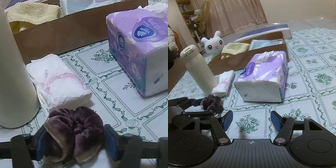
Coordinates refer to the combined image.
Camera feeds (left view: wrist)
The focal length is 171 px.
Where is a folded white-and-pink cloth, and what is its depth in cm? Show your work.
Location: (58, 82)
Edge pixels: (36, 90), (78, 75)
Apparent size = √((78 - 36)² + (90 - 75)²) = 45 px
Actual size ≈ 5.6 cm
Depth = focal length × actual size / apparent size = 171 × 5.6 / 45 = 21.3 cm
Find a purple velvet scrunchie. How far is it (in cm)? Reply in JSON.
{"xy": [73, 131], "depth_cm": 13.5}
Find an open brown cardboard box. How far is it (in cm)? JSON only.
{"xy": [71, 30], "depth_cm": 27.7}
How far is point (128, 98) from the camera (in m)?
0.197
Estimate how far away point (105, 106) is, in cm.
19.6
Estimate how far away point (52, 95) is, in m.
0.185
